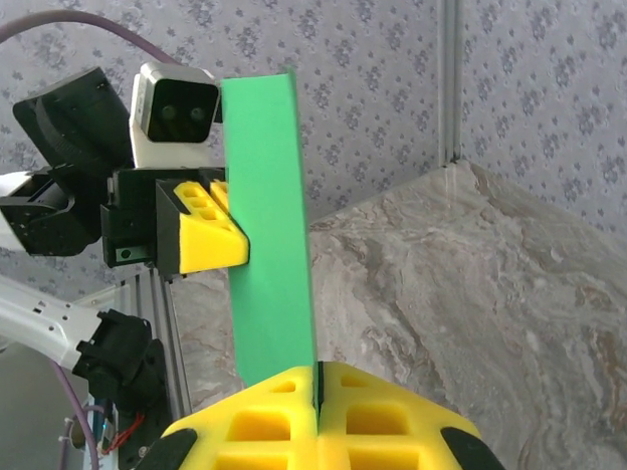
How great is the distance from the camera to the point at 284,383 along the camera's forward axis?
0.080 meters

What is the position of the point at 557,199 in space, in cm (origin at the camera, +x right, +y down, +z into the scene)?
(45.7, -6.7, 73.0)

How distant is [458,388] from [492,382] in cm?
4.3

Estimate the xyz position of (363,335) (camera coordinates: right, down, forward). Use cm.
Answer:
(7.4, 14.9, 57.9)

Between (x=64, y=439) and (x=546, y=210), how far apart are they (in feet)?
2.807

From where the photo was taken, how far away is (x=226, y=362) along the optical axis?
1.942ft

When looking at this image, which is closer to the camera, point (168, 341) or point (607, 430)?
point (607, 430)

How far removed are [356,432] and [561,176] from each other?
78.3 cm

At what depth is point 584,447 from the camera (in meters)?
0.409

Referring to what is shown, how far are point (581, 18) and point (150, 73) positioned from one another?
640mm

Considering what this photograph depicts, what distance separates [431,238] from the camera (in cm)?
71.9

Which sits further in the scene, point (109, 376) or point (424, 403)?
point (109, 376)

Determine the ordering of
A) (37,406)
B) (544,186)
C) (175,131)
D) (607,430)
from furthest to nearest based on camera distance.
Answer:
1. (544,186)
2. (37,406)
3. (607,430)
4. (175,131)

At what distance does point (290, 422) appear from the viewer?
0.220ft

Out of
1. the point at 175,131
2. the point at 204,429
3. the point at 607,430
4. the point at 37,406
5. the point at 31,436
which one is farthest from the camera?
the point at 37,406

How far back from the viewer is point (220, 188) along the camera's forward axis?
0.809 ft

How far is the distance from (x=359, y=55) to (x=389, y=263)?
40.9 centimetres

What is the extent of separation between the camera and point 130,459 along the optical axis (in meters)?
0.492

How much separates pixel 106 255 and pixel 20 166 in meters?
0.503

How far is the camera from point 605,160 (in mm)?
616

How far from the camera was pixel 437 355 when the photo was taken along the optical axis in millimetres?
529

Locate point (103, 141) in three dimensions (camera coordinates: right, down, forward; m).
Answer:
(-0.155, -0.070, 0.289)
